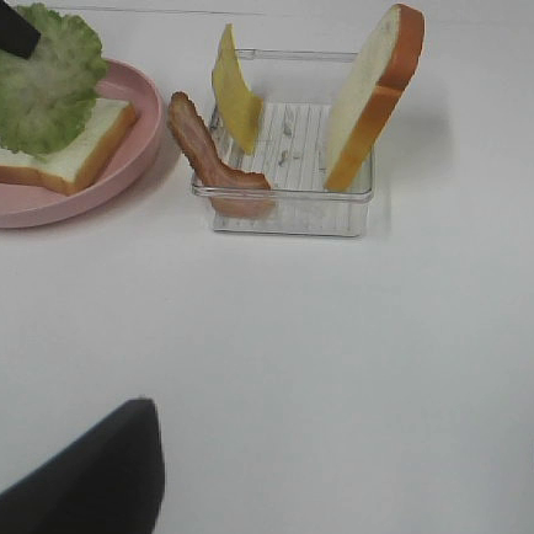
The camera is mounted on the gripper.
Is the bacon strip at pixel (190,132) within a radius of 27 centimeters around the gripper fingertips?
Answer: no
